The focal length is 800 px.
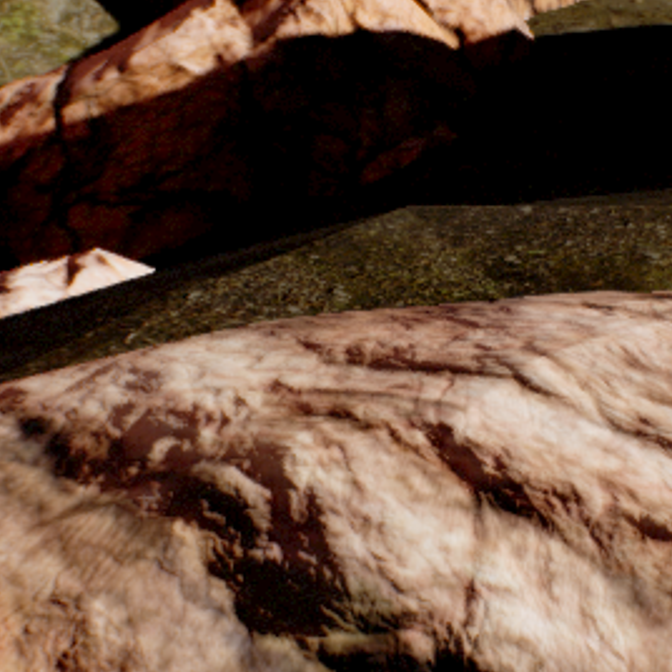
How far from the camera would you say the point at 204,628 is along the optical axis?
1849 millimetres

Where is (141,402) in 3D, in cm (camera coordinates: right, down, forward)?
(-60, 21, 283)

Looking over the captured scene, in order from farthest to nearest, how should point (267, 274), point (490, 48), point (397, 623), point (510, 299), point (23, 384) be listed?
point (490, 48), point (267, 274), point (510, 299), point (23, 384), point (397, 623)

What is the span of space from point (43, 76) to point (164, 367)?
17.3 m

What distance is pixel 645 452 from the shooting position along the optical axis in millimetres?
2020

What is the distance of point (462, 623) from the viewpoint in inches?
66.5

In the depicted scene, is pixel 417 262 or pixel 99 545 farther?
pixel 417 262

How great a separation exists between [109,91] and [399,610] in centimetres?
1652

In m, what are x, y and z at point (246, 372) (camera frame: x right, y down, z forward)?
(-0.28, 0.12, 2.95)

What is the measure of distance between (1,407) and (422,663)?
188cm

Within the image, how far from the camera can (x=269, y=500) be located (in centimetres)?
206

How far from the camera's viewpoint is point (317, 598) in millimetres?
1835

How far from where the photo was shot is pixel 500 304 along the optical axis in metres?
3.71

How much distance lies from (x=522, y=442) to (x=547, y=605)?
0.50m

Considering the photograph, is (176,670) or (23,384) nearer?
(176,670)

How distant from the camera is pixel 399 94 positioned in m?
17.3

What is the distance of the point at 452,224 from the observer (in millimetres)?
6025

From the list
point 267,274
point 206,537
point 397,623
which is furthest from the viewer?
point 267,274

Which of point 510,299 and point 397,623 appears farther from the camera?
point 510,299

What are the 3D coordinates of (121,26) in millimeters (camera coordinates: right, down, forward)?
(-5162, -7898, 21602)

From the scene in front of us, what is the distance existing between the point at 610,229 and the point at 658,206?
47 centimetres

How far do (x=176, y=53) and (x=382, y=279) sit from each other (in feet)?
43.3

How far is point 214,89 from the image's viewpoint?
1620cm
